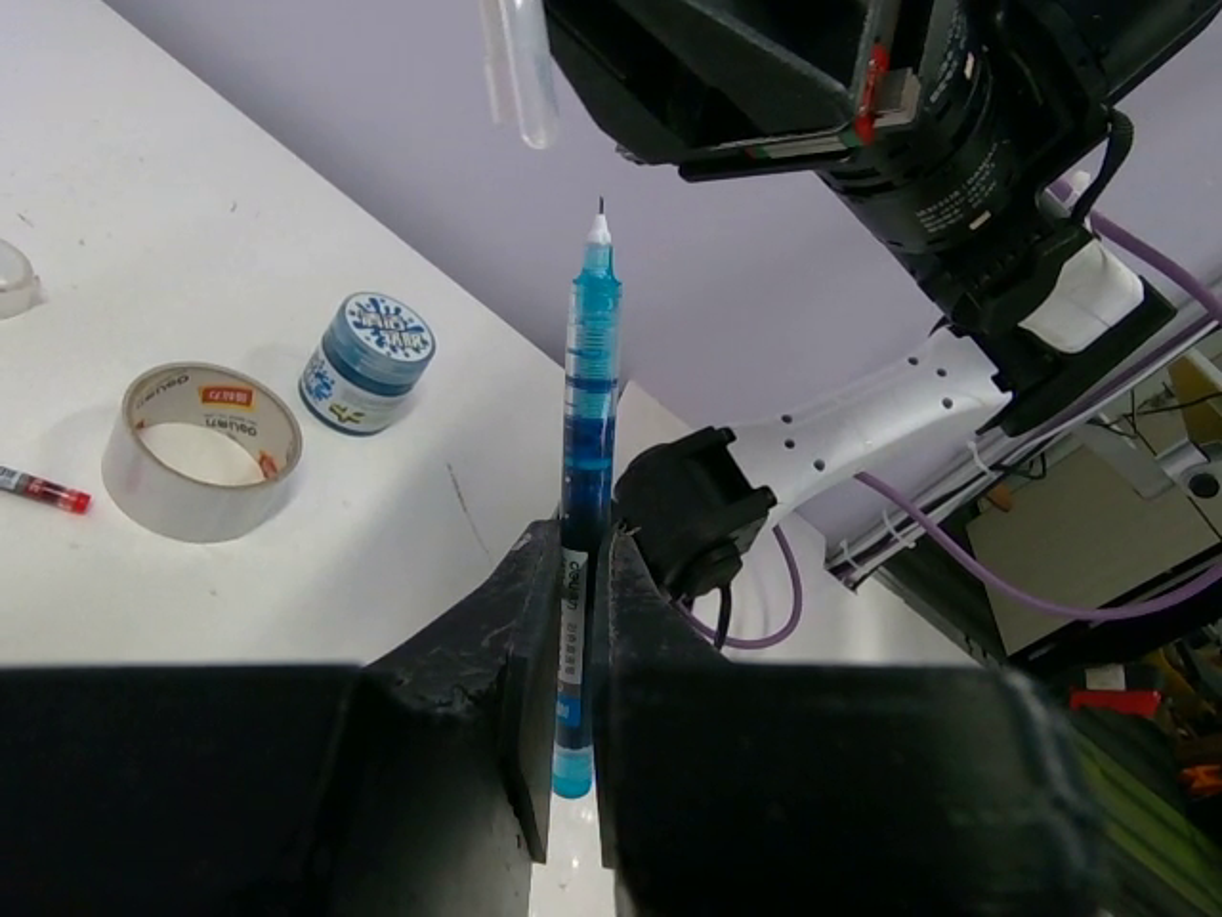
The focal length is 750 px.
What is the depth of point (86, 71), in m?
0.56
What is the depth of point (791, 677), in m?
0.04
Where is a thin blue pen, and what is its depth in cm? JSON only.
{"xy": [592, 358], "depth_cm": 13.4}
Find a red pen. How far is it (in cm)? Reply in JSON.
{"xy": [14, 482], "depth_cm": 33.4}
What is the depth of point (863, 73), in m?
0.15
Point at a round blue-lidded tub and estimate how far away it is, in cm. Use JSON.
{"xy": [375, 352], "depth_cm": 44.9}
